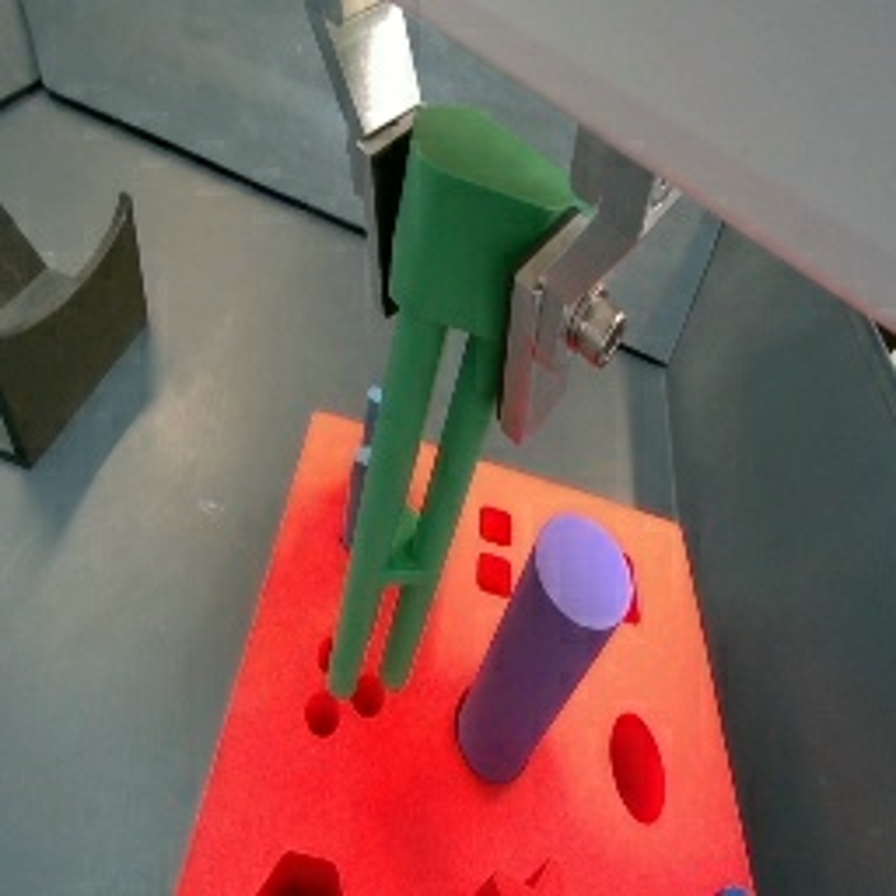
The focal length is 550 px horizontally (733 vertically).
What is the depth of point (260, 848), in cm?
20.0
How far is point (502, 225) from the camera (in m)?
0.116
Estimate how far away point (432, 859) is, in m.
0.211
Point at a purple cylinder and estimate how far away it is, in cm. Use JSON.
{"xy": [575, 589], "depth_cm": 16.7}
